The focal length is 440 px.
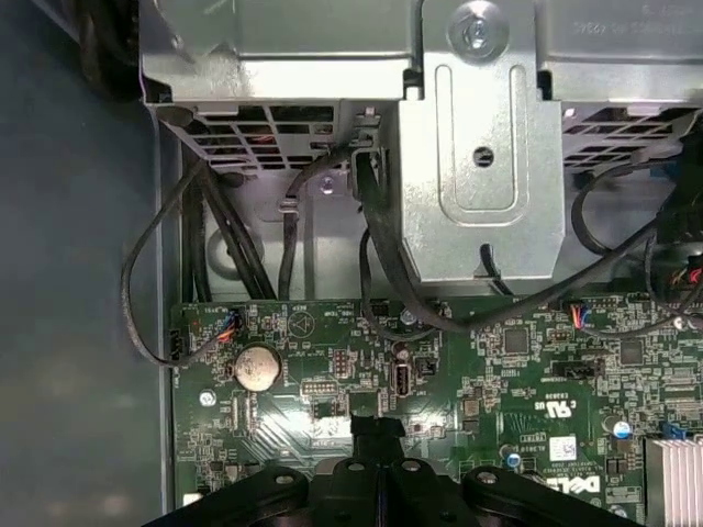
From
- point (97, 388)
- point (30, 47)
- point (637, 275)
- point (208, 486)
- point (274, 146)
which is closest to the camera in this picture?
point (30, 47)

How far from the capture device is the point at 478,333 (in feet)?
0.687

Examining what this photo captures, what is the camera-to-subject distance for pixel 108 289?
0.486 ft

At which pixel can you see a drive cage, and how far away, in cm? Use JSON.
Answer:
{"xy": [483, 165], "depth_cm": 12.7}

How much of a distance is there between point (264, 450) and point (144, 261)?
0.335 ft

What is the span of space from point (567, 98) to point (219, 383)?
180mm

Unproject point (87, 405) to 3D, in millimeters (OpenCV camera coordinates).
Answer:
(-80, 42, 132)

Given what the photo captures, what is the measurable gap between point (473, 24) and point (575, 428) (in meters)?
0.187

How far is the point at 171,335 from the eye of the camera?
195 mm

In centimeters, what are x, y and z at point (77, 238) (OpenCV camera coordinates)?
(-8.2, -0.9, 12.9)

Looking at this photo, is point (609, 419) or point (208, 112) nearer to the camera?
point (208, 112)

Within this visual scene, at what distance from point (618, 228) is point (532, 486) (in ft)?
0.578

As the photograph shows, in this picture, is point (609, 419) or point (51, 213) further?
point (609, 419)

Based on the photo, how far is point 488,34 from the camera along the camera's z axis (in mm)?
128

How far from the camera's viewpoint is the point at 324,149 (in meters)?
0.178

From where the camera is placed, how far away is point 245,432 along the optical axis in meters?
0.203

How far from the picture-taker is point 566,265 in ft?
0.736

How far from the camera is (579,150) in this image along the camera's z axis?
186mm
